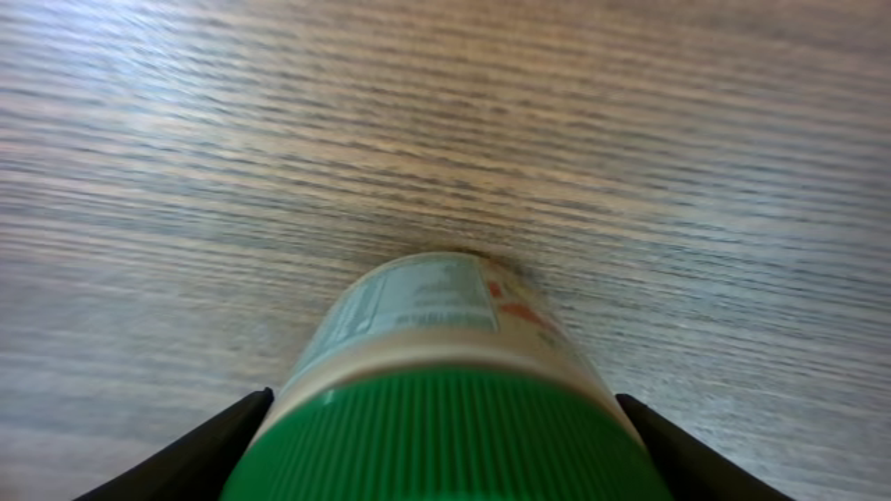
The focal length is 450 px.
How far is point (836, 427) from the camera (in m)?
0.134
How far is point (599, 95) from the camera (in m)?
0.110
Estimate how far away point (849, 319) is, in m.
0.126
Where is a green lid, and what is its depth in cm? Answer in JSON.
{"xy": [440, 433], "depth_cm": 5.1}
